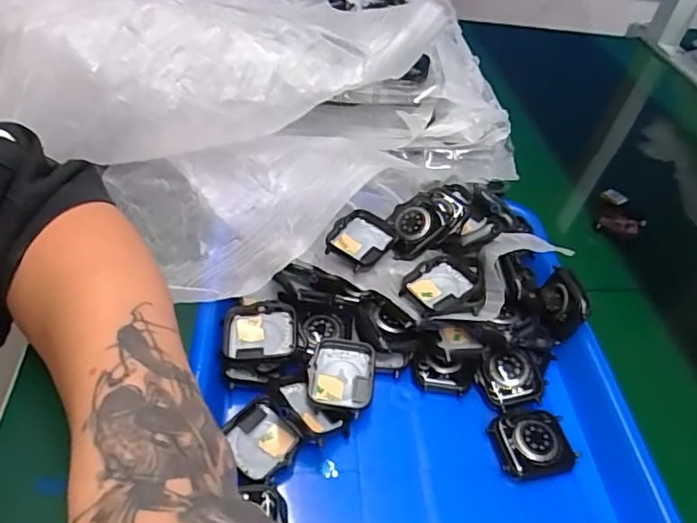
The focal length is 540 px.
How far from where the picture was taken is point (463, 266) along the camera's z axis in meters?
0.351

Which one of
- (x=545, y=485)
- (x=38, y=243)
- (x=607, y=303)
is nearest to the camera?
(x=38, y=243)

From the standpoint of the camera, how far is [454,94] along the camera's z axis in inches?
16.27

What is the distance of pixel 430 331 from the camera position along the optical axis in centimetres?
33.3

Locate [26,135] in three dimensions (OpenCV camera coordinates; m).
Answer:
(-0.176, -0.069, 0.296)

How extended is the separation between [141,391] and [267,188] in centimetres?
20.2

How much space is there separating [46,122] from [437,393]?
0.295 meters

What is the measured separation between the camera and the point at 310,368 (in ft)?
1.049

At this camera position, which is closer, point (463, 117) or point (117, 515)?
point (117, 515)

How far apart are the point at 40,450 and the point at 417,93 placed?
0.326 metres

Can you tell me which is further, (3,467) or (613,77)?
(613,77)

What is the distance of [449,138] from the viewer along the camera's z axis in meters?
0.406

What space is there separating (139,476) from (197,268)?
0.204 meters

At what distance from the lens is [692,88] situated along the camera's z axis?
0.751 metres

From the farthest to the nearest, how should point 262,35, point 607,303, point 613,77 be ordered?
point 613,77 > point 607,303 > point 262,35

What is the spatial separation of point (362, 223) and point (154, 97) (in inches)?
6.20

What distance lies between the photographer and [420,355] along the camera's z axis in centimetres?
34.2

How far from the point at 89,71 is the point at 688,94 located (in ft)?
2.526

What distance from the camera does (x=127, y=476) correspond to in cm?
16.4

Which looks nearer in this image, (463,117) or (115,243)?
(115,243)

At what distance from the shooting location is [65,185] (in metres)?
0.290

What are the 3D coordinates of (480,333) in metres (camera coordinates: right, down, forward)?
(0.081, 0.044, 0.330)

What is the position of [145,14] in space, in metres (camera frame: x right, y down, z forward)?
(-0.131, -0.159, 0.344)
